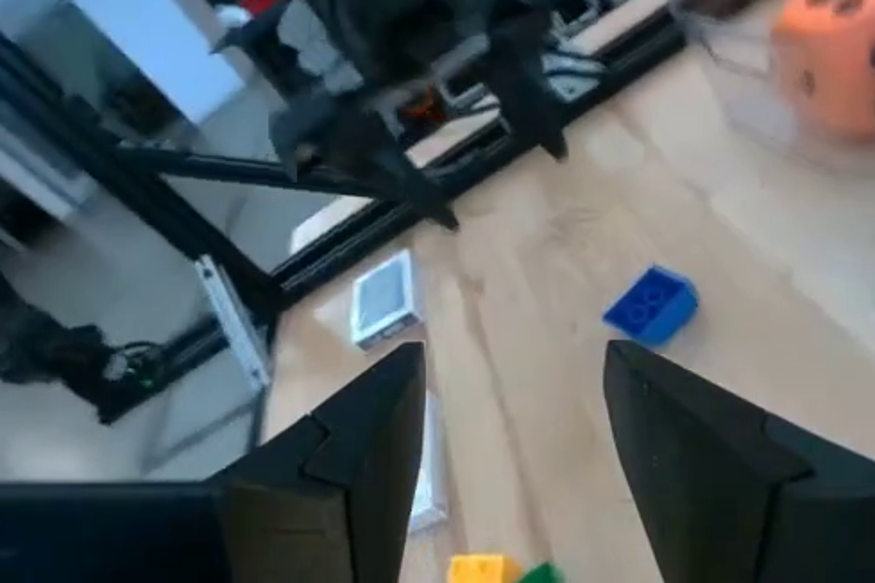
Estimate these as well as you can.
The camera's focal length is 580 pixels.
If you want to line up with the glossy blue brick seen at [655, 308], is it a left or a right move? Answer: Right.
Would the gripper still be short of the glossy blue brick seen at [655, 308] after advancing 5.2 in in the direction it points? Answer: Yes.
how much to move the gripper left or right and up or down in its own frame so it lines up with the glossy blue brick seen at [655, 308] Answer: Right: 4.3 in and down: 3.6 in.
